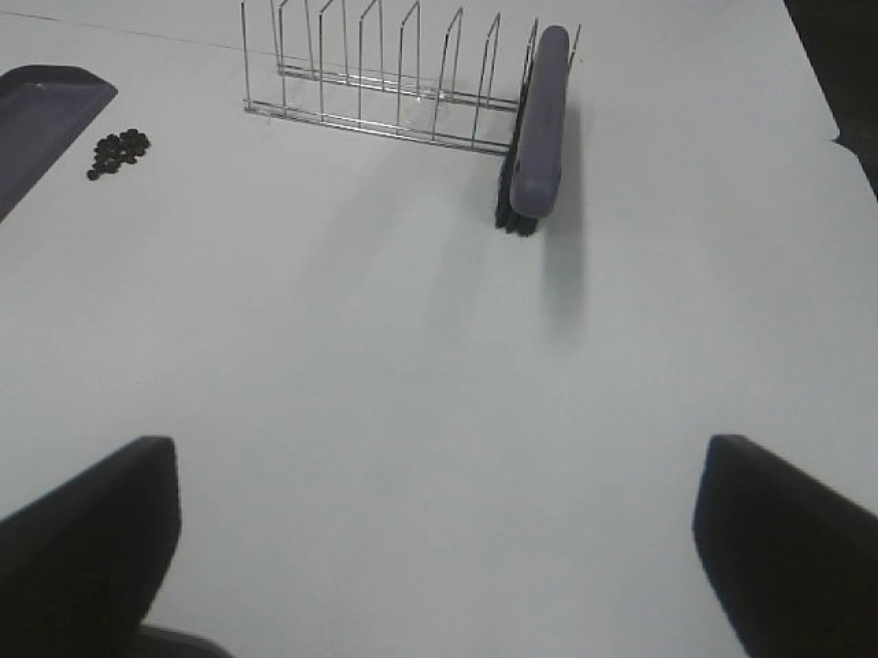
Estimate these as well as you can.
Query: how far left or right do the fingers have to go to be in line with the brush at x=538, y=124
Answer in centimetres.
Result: right by 7.1 centimetres
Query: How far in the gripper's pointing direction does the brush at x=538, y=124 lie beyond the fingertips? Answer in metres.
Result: 0.350 metres
